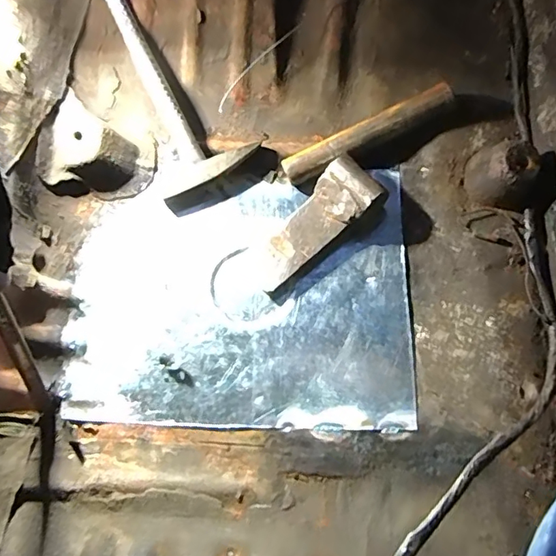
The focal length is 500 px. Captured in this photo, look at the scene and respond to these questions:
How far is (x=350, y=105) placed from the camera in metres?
0.554

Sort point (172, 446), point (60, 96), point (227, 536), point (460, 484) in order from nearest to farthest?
point (460, 484), point (227, 536), point (172, 446), point (60, 96)

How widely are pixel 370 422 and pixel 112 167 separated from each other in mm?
359

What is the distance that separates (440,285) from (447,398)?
107 millimetres

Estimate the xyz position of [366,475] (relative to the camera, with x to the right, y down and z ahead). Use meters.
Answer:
(0.076, 0.169, 0.434)

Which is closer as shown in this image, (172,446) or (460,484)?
(460,484)

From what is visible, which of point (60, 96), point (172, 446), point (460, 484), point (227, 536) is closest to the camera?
point (460, 484)

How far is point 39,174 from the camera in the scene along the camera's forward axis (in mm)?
475

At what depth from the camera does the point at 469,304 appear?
0.465 m

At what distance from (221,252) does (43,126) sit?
0.698ft

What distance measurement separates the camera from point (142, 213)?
518 mm

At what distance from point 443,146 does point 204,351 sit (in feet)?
1.056

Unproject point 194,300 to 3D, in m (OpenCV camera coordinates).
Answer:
(-0.084, 0.022, 0.500)

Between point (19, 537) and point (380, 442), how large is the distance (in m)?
0.296

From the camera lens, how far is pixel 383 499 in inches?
16.50

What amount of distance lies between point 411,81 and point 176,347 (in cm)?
38.0

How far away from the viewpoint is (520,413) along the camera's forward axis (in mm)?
418

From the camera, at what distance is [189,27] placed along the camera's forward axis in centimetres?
53.2

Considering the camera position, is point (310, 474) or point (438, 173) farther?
point (438, 173)

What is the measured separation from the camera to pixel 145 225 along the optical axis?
0.515 m

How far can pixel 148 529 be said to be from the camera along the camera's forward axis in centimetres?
40.2

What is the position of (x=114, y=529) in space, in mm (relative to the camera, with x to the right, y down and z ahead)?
(-128, 196, 398)

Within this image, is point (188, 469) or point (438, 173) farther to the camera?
point (438, 173)
